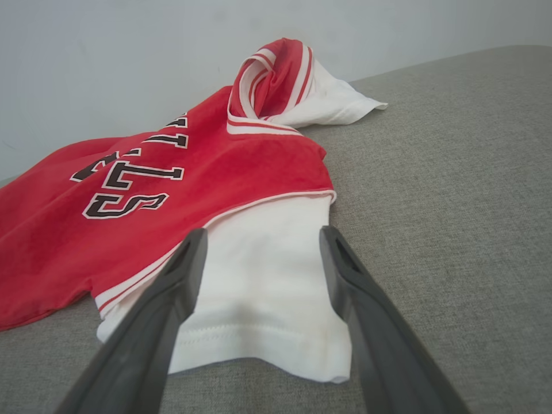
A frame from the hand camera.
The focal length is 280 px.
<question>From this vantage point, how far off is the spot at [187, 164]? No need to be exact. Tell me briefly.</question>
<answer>0.26 m from the camera.</answer>
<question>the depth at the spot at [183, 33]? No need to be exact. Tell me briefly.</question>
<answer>Around 0.50 m.</answer>
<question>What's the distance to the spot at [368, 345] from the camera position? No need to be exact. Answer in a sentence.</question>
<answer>The spot at [368, 345] sits about 0.07 m away.</answer>
